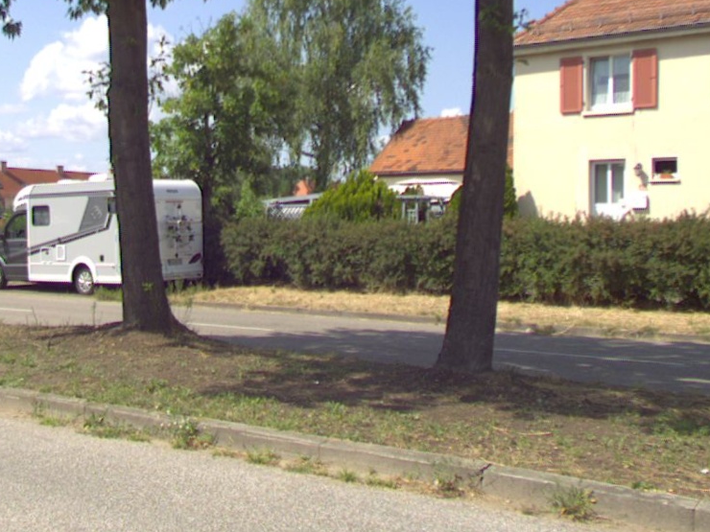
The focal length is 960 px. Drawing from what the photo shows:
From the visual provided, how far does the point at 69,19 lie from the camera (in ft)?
35.2

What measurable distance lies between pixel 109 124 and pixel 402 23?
91.4ft

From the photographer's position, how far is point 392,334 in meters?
15.5

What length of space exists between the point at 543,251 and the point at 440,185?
42.4ft

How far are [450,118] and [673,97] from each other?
1020cm

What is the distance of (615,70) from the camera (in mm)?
26292

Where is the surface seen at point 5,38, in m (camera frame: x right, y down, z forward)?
(-4.36, -2.76, 11.33)

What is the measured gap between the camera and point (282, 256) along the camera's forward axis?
2283 cm

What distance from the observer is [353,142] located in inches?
1439

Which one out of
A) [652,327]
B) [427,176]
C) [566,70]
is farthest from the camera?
[427,176]

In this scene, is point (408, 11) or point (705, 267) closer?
point (705, 267)

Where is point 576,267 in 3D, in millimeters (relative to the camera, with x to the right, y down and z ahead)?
(3998, 4, 18912)

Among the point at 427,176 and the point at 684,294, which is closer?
the point at 684,294

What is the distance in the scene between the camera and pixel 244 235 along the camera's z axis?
76.4 feet

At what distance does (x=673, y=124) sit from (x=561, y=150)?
2809 mm

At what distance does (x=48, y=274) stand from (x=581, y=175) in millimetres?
14173

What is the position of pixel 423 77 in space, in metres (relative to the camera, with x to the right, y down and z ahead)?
(2.54, -7.13, 37.86)

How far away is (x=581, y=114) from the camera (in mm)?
26519

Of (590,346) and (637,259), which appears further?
(637,259)

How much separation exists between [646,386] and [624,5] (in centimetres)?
1903

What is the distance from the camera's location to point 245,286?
23.7m

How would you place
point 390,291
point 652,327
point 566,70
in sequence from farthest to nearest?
point 566,70 > point 390,291 > point 652,327

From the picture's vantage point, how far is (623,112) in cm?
2598
